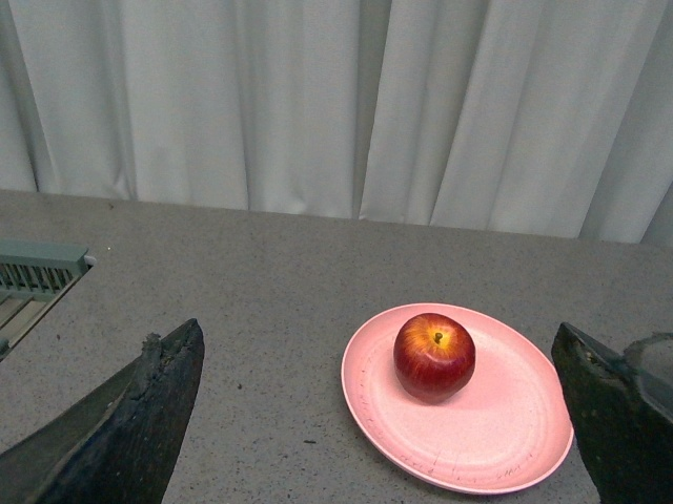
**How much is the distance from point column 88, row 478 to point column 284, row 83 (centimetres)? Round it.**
roughly 66 centimetres

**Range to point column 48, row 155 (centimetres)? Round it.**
roughly 75 centimetres

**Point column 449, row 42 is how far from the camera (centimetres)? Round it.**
roughly 59 centimetres

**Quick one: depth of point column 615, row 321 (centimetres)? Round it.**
roughly 56 centimetres

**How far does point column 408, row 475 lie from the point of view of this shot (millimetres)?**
roughly 362 millimetres

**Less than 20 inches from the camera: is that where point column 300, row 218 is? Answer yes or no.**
no

